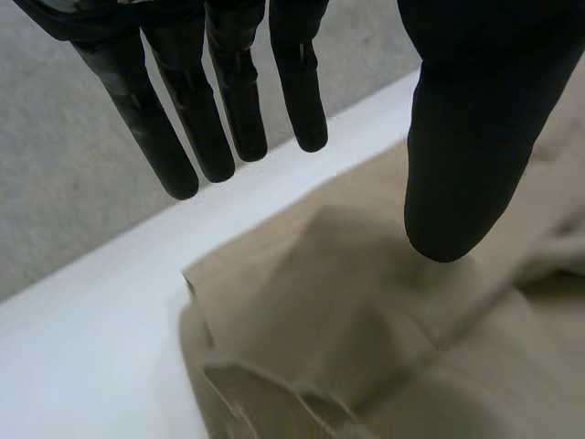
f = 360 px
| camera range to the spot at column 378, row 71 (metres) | 0.778 |
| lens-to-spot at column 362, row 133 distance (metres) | 0.628 |
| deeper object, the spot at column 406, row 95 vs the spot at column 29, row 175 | spot at column 406, row 95 |
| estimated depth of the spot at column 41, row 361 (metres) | 0.392 |
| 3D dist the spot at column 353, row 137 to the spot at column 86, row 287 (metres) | 0.476 |
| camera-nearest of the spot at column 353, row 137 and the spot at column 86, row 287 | spot at column 86, row 287 |
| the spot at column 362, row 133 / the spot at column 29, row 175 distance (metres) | 0.524 |
